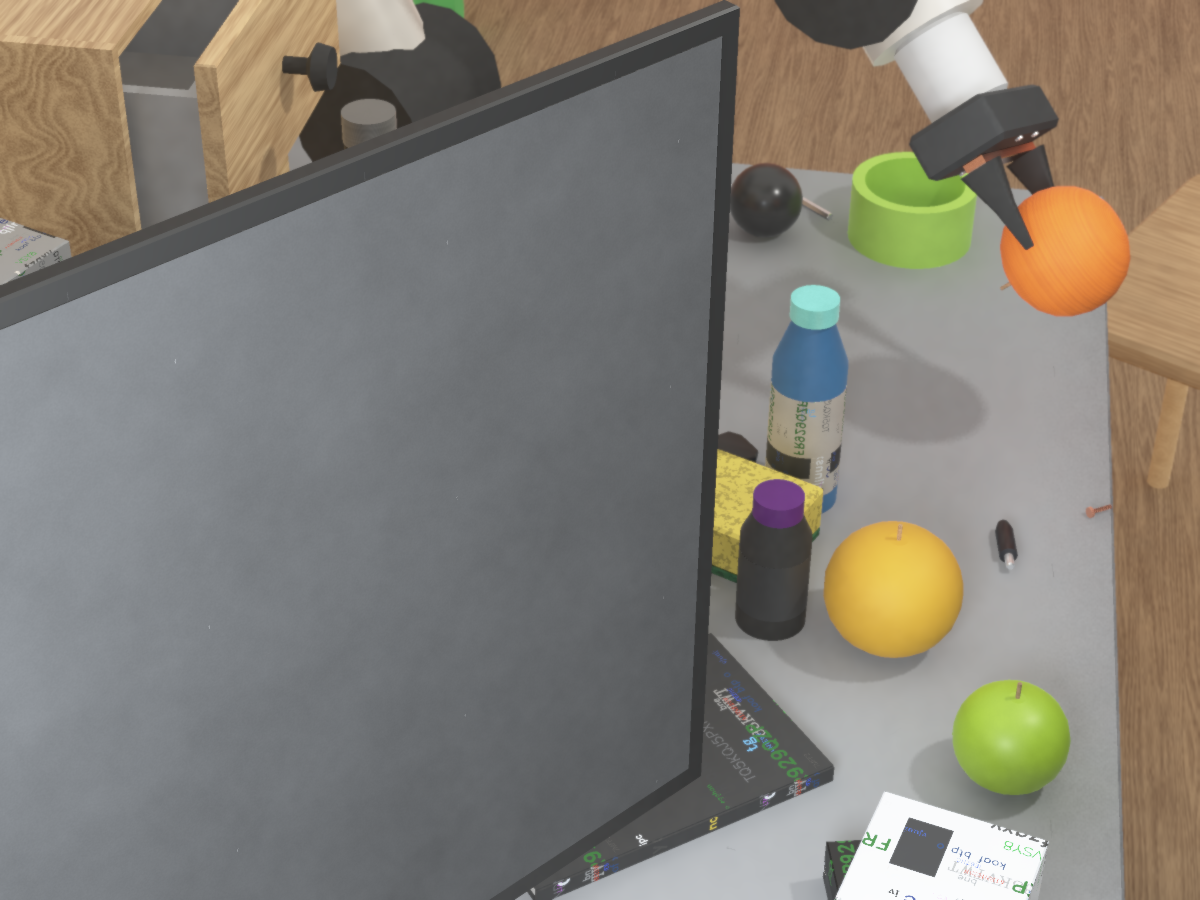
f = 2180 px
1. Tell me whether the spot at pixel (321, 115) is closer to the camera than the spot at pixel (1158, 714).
Yes.
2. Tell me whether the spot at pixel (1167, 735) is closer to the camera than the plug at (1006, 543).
No.
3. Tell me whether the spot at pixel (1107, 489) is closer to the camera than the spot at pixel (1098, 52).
Yes.
